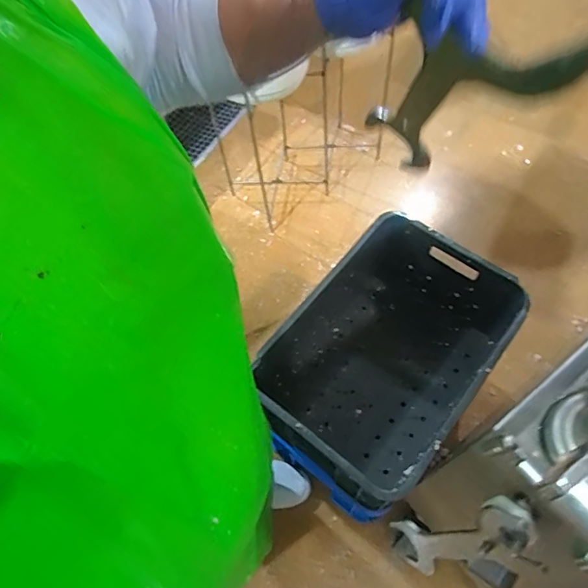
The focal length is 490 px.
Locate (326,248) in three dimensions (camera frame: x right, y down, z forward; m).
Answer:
(0.106, -0.149, 1.611)

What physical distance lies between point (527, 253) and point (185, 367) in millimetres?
1615

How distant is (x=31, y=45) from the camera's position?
0.576ft

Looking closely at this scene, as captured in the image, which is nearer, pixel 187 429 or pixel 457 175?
pixel 187 429

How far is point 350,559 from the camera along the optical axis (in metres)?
1.208

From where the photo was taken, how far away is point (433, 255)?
1077mm

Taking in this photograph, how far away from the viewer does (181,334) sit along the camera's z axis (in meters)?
0.268

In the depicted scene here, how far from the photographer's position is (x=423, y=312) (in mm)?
1238

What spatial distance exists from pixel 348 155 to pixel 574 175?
31.07 inches

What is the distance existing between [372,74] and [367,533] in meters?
1.333

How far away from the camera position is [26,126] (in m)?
0.183

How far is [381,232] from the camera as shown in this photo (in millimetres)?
1159

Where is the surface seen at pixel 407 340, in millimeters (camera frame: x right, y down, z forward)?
(279, 114, 1206)

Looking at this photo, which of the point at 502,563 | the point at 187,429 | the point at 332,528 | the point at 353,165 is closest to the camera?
the point at 187,429

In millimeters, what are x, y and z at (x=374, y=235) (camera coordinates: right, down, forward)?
(195, -143, 1188)

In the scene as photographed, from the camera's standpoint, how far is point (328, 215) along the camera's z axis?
1674 millimetres

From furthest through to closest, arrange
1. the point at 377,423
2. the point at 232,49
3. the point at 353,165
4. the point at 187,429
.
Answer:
the point at 353,165
the point at 377,423
the point at 232,49
the point at 187,429

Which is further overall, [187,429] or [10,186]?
[187,429]

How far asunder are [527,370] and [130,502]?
52.97 inches

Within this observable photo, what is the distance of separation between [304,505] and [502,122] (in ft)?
4.943

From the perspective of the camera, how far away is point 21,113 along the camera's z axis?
0.590 ft

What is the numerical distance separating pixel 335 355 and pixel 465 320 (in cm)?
32.9

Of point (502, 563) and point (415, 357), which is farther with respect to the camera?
point (415, 357)
